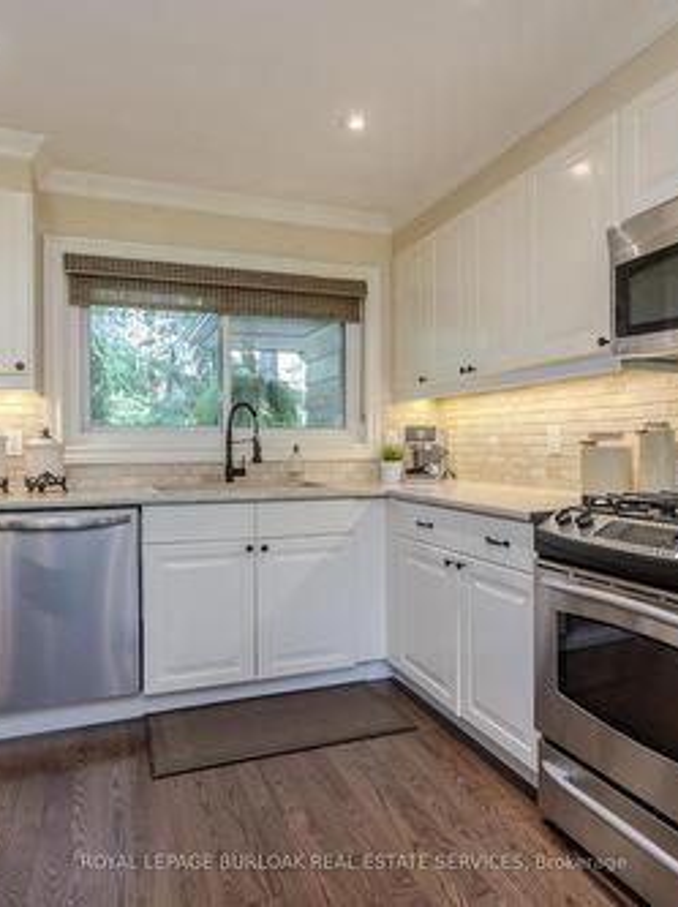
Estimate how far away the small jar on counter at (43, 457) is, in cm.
305.9
